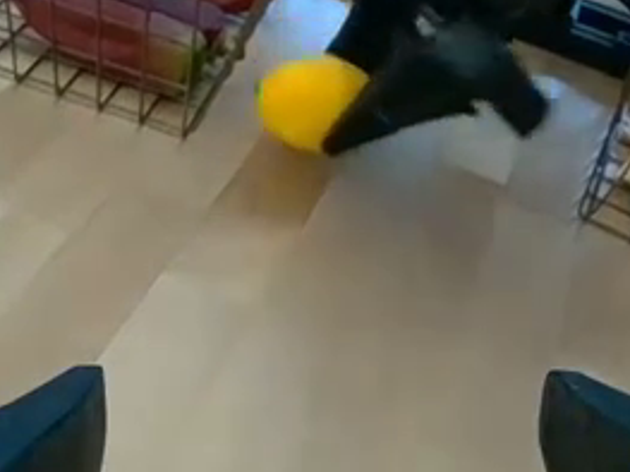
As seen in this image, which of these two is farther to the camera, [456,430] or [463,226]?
[463,226]

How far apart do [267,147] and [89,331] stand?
0.547ft

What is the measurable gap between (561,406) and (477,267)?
1.063ft

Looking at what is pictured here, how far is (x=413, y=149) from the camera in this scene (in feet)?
1.577

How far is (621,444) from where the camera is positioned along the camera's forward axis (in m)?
0.083

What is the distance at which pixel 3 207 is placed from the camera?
36.3 cm

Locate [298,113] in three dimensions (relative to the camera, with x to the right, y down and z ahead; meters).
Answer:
(-0.010, -0.065, 0.418)

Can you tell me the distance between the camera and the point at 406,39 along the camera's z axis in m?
0.421

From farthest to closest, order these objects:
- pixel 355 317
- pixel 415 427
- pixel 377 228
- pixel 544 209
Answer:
pixel 544 209 > pixel 377 228 > pixel 355 317 > pixel 415 427

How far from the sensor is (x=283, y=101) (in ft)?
1.373

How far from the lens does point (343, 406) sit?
33.4 cm

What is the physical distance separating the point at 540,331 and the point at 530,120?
0.107m

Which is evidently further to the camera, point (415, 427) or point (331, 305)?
point (331, 305)

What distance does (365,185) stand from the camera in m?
0.444

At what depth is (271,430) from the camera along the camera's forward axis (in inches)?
12.45

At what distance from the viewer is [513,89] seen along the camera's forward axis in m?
0.346

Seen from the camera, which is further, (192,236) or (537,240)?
(537,240)

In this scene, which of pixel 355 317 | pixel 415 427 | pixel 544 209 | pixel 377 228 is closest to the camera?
pixel 415 427

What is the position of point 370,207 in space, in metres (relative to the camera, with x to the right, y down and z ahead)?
(0.029, -0.015, 0.431)

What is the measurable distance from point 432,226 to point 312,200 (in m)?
0.067

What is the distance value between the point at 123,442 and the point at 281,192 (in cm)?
17.4

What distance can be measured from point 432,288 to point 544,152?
0.165m

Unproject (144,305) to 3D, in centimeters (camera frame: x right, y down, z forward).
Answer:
(-7.7, 3.1, 34.3)
